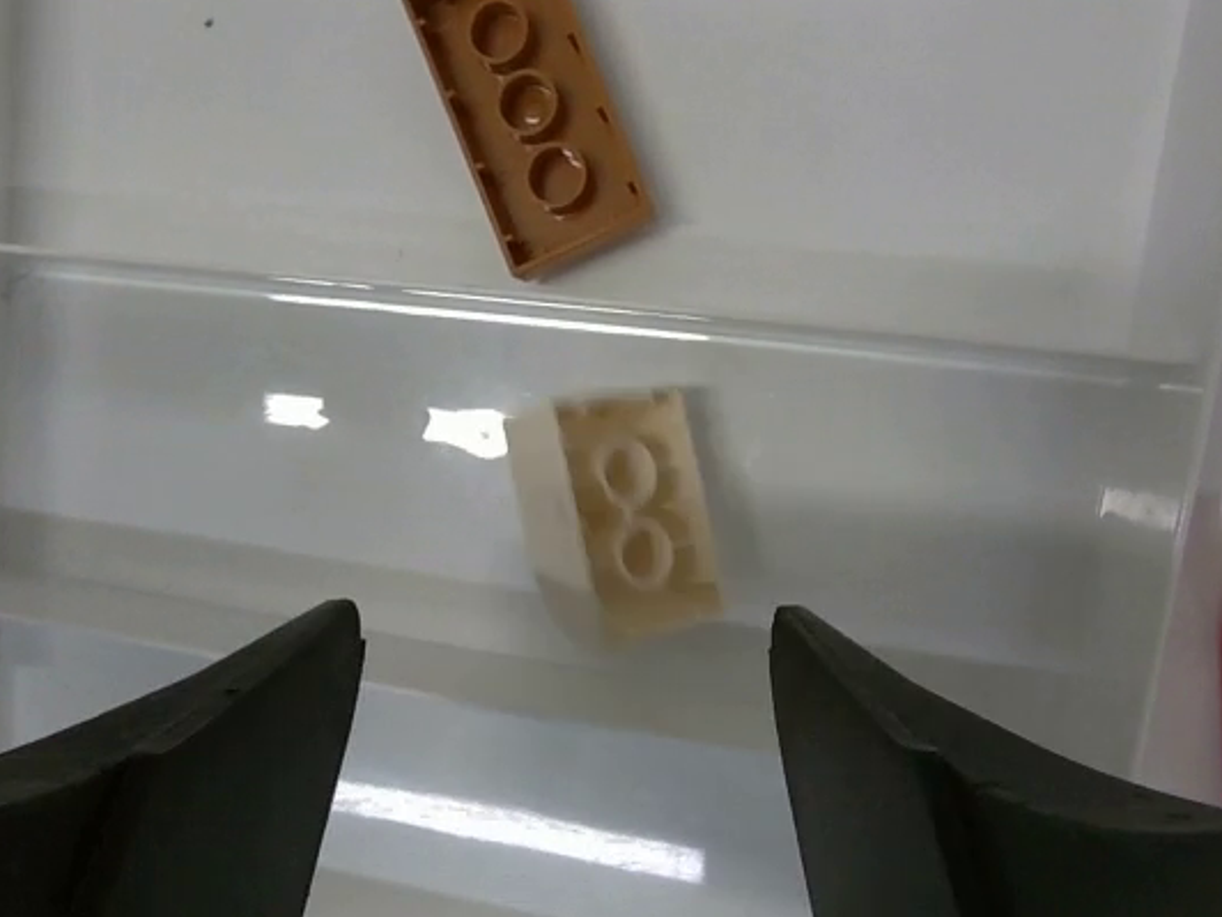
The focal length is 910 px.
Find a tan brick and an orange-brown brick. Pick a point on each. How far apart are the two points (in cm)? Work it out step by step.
Tan brick: pixel (619, 513), depth ~ 17.8 cm
Orange-brown brick: pixel (527, 116), depth ~ 18.6 cm
Offset in the image plane ~ 8.4 cm
Depth offset = 18.6 - 17.8 = 0.8 cm
Distance = sqrt(offset in the image plane**2 + depth offset**2) = sqrt(8.4**2 + 0.8**2) = 8.4 cm
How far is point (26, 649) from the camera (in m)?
0.234
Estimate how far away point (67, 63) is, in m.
0.214
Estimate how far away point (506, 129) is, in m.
0.183
